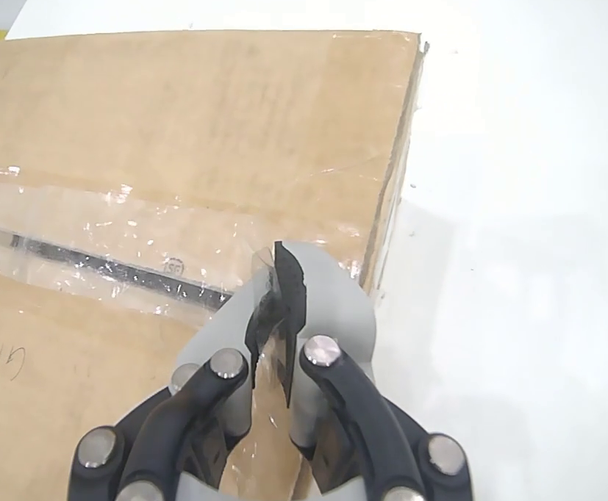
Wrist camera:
Query: Of the point at (237, 114) and the point at (401, 424), which lies nearer to the camera?
Result: The point at (401, 424)
Query: Which one's further back, the point at (549, 131) or the box at (155, 138)?
Result: The point at (549, 131)
Query: the camera and the point at (288, 62) more than 30 cm apart? (yes/no)
Result: No
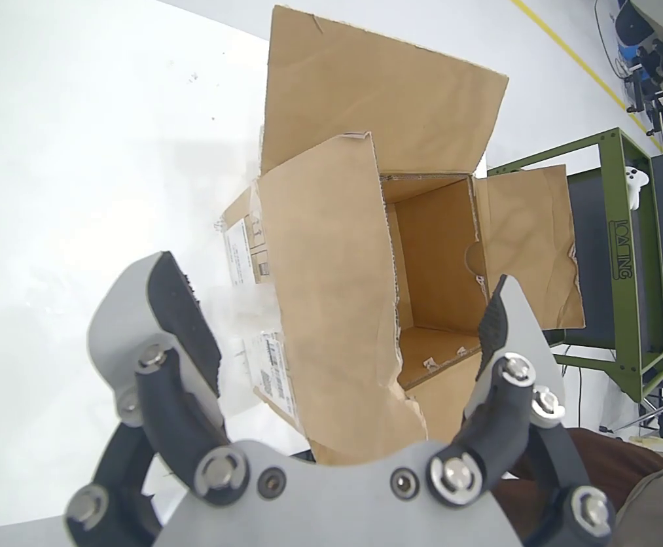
Query: Of the point at (84, 291) and the point at (529, 44), which lies nearer to the camera?
Result: The point at (84, 291)
Query: Which one's further back, the point at (130, 468) or the point at (542, 196)?
Result: The point at (542, 196)
Query: the camera and the point at (139, 241) more than 20 cm apart? (yes/no)
Result: Yes
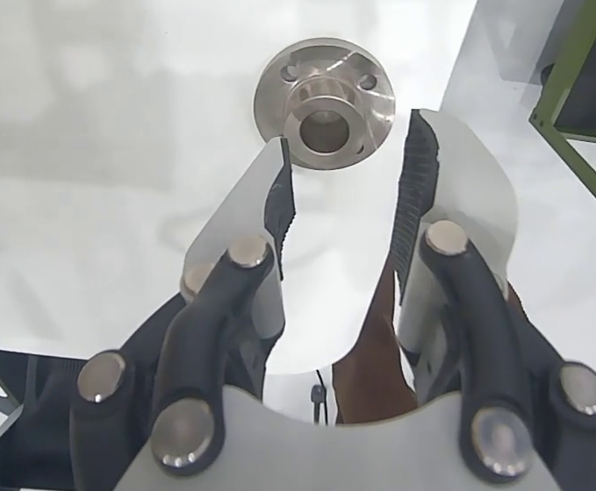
Query: Of the point at (470, 316) and the point at (320, 67), which lies nearer to the camera?
Result: The point at (470, 316)
Query: Which one's further back, the point at (8, 181) or the round metal flange at (326, 118)?
Result: The point at (8, 181)
Query: the camera and the point at (354, 326) more than 40 cm apart? (yes/no)
Result: No
